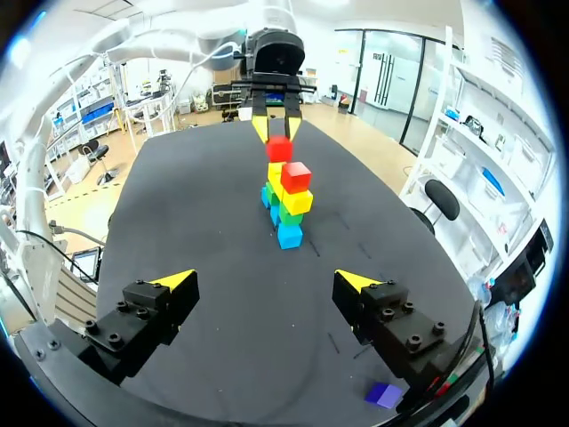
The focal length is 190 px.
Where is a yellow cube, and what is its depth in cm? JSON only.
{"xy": [297, 204], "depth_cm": 25.0}
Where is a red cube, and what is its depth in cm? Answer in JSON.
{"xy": [295, 175], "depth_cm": 23.1}
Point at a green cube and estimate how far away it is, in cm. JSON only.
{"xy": [289, 220], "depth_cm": 27.5}
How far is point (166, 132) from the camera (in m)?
2.230
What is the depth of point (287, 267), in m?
0.268
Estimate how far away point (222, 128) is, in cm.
63.7
